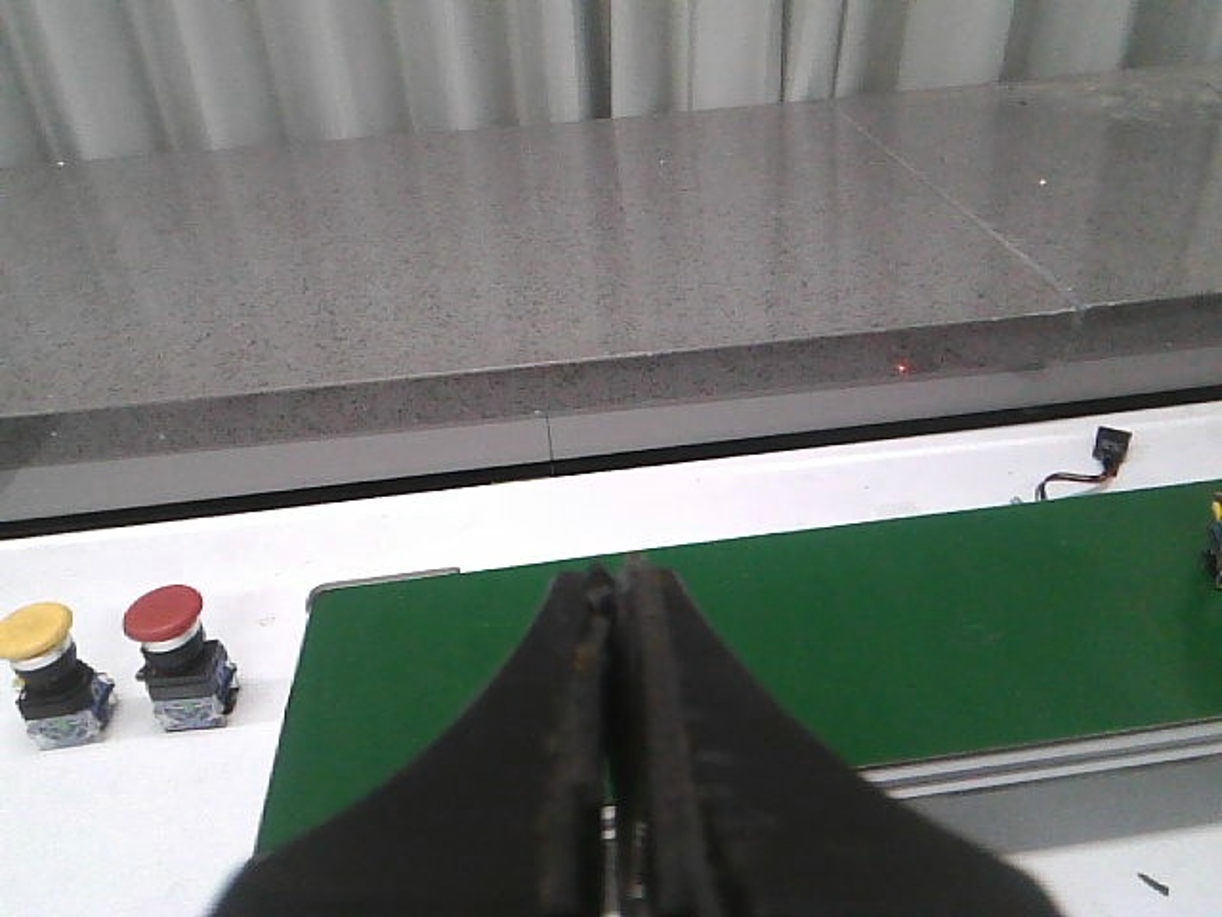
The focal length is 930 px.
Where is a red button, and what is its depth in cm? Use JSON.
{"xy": [159, 616], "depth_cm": 47.2}
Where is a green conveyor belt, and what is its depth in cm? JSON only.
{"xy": [1062, 619], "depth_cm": 43.7}
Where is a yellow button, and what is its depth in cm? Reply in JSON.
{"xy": [35, 629], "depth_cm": 47.0}
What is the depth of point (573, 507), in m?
0.650
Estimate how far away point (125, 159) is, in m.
1.139
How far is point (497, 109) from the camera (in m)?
1.207
